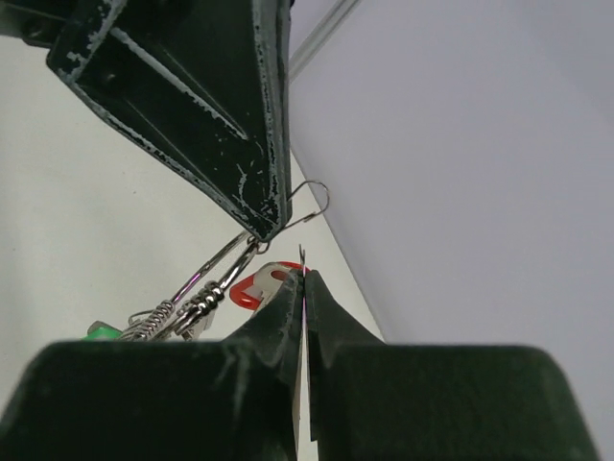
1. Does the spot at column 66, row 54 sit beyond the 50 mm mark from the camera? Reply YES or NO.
YES
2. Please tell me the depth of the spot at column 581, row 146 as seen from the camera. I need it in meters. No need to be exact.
0.58
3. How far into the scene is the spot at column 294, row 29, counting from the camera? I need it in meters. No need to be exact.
0.85
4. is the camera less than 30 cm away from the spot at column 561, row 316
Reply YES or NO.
NO
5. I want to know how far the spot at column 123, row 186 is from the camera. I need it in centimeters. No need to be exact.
54
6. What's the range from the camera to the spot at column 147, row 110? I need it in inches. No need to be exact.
5
